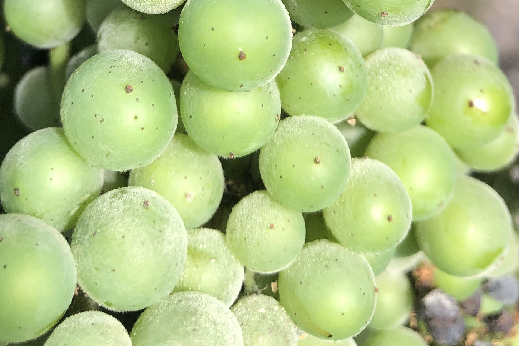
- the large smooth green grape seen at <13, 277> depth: 11 centimeters
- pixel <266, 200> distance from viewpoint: 12 centimeters
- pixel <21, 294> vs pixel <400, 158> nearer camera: Pixel <21, 294>
